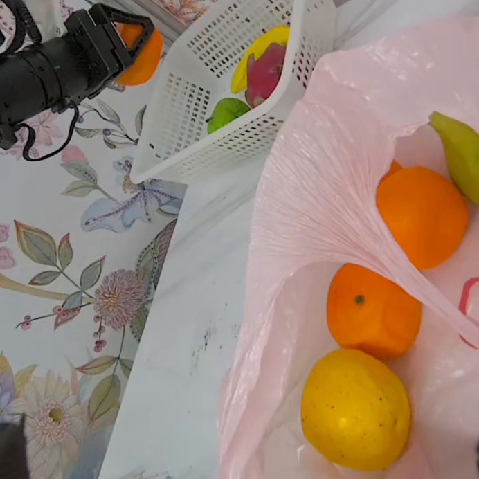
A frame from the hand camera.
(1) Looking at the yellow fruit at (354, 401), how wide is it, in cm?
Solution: 7.7 cm
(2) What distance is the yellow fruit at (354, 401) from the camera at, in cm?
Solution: 33.4 cm
